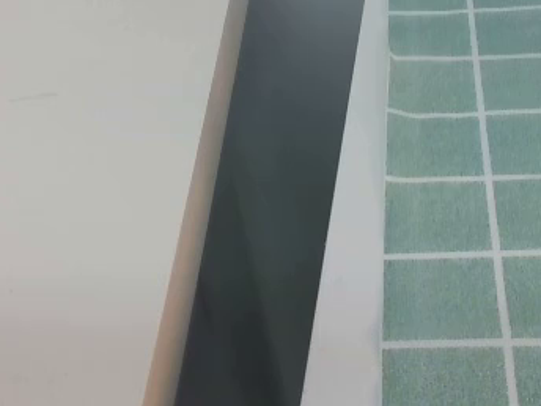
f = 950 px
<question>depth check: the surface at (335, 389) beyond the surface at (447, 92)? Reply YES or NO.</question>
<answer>NO</answer>
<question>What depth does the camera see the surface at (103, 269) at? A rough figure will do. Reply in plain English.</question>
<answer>Roughly 355 mm.</answer>
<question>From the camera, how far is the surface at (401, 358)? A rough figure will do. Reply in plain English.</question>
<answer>Its depth is about 305 mm.</answer>
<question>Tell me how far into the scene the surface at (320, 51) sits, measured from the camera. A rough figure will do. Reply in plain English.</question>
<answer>663 mm.</answer>
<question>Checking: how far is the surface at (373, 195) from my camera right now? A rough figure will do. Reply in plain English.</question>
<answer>It's about 361 mm away.</answer>
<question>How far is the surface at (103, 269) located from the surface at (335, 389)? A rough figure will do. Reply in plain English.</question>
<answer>About 103 mm.</answer>
